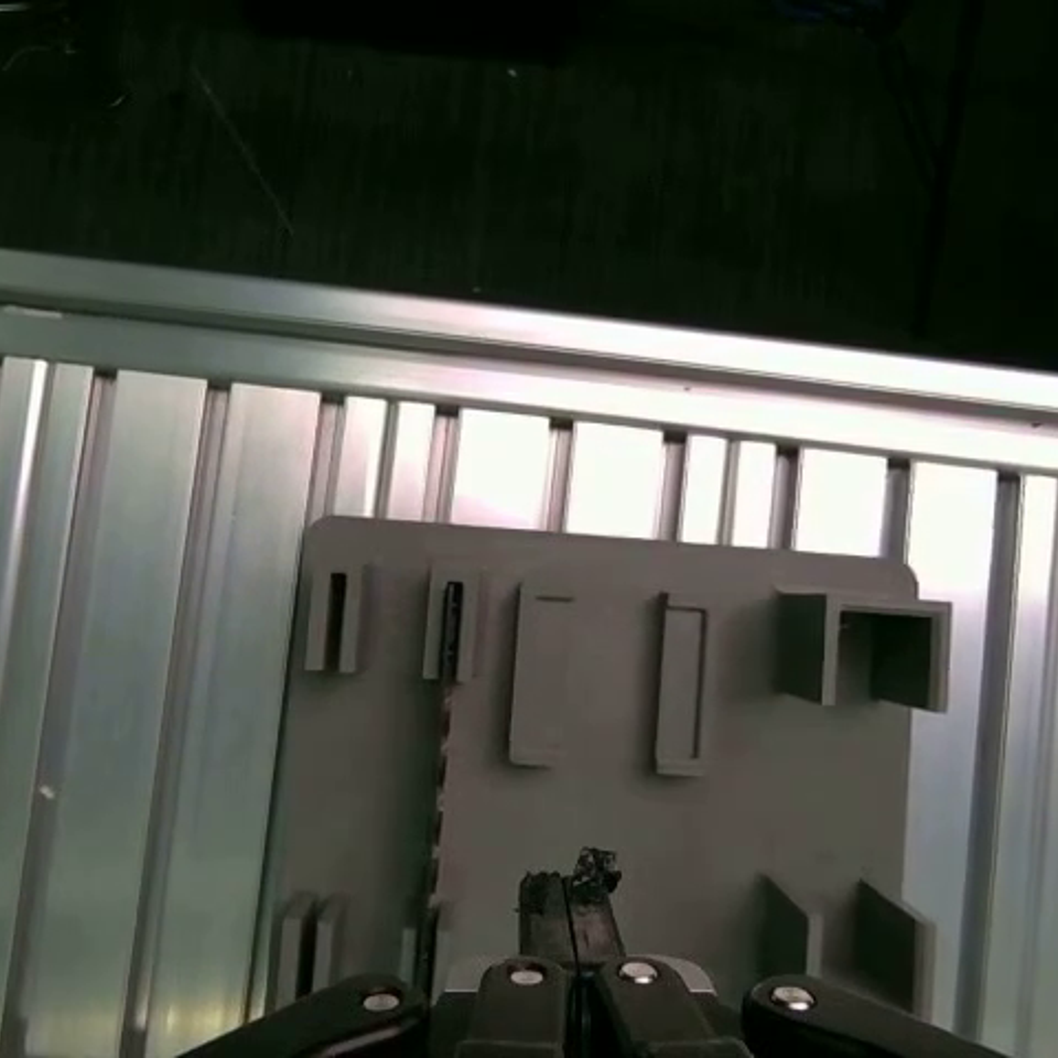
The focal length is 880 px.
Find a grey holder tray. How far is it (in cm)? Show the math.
Position in the image: (675, 706)
Edge pixels: (281, 759), (907, 792)
Size in the image = sqrt((907 - 281)^2 + (792 - 759)^2) = 627 px
Real size: about 20.9 cm
Distance = focal length * real size / size in the image = 880 * 20.9 / 627 = 29.3 cm
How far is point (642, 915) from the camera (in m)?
0.286
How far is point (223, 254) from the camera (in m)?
1.118
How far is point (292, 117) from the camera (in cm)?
113.0
